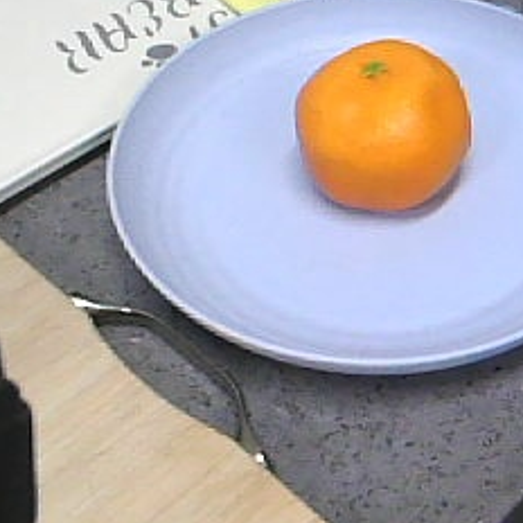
**Question:** Any idea how wide the orange located at (382, 113) is? (Unit: centimeters) A rough figure will do. Reply in plain English.
**Answer:** Just about 7 centimeters.

**Question:** The plate located at (316, 282) is how far from the camera? (Unit: centimeters) A rough figure will do. Reply in plain English.
**Answer:** The plate located at (316, 282) sits about 44 centimeters away.

